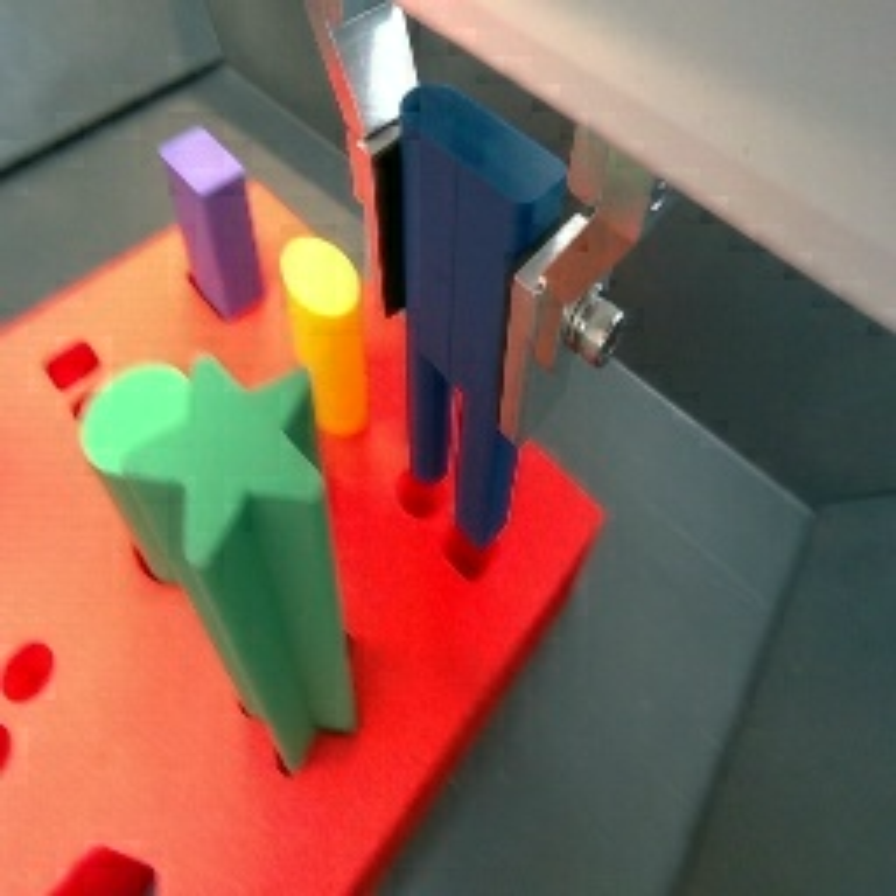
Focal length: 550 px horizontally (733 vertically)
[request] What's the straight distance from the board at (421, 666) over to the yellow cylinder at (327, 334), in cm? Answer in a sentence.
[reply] The actual distance between the board at (421, 666) and the yellow cylinder at (327, 334) is close to 9.1 cm.
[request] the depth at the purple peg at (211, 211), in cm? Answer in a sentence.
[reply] From the lens, the purple peg at (211, 211) is about 21.6 cm away.
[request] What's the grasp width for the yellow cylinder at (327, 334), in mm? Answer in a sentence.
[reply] Measured across, the yellow cylinder at (327, 334) comes to 24 mm.
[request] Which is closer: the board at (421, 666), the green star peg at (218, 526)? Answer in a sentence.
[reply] The nearer to the camera, of the board at (421, 666) and the green star peg at (218, 526), is the green star peg.
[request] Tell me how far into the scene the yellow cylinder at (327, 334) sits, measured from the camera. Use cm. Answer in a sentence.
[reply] Seen from the camera, the yellow cylinder at (327, 334) lies at a depth of 19.0 cm.
